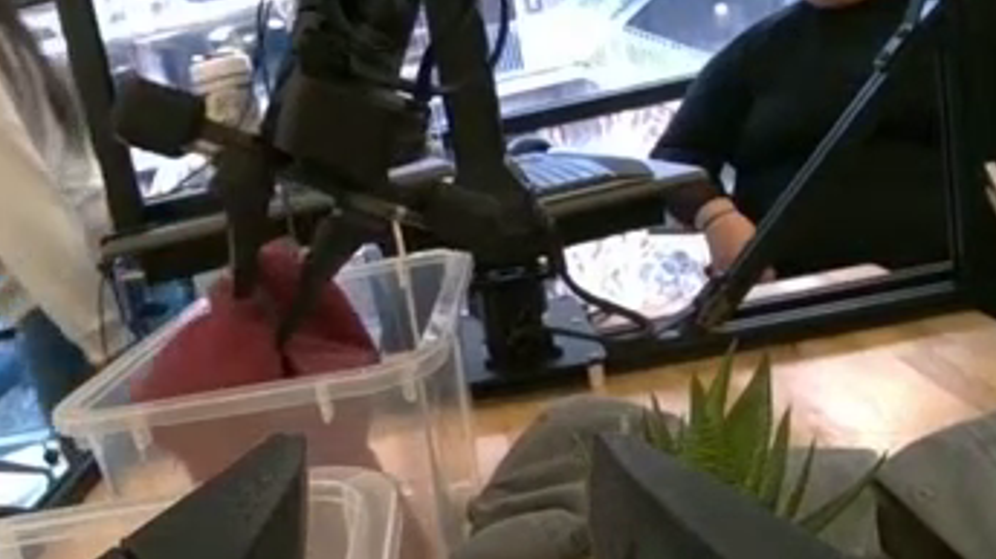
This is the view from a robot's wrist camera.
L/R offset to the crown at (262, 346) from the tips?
6.6 centimeters to the left
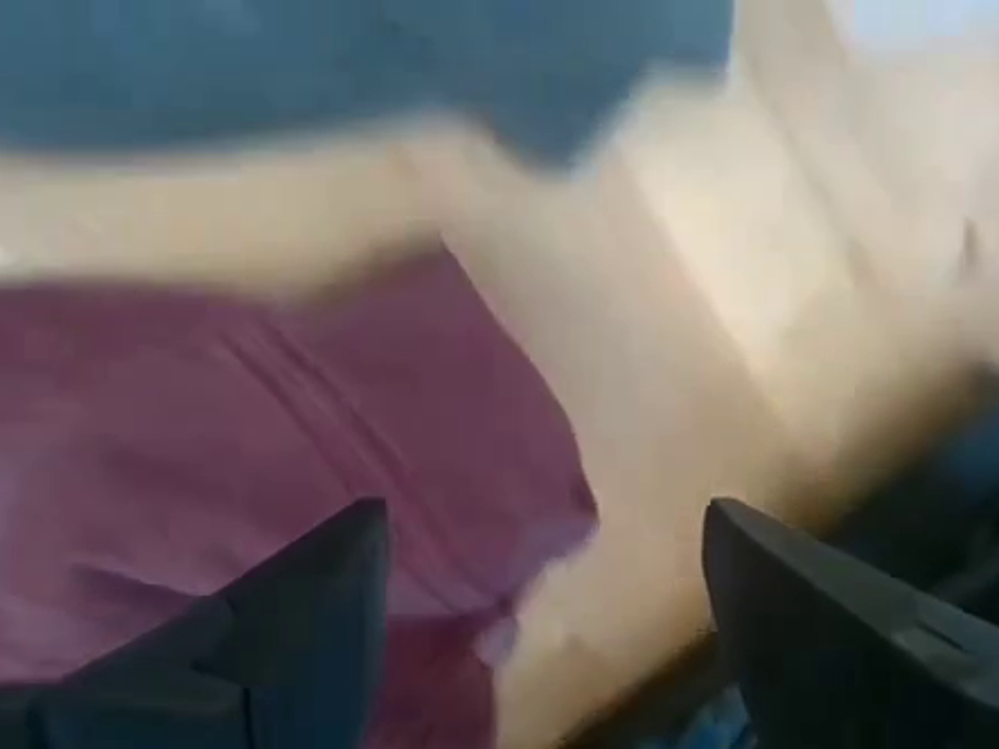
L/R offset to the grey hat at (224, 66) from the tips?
7.7 centimeters to the left
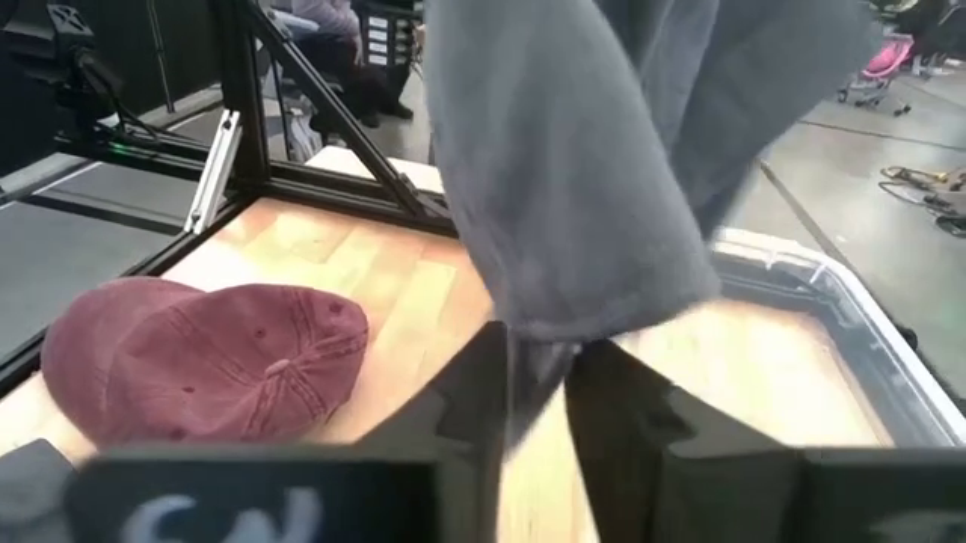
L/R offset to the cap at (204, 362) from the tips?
22.0 centimeters to the left
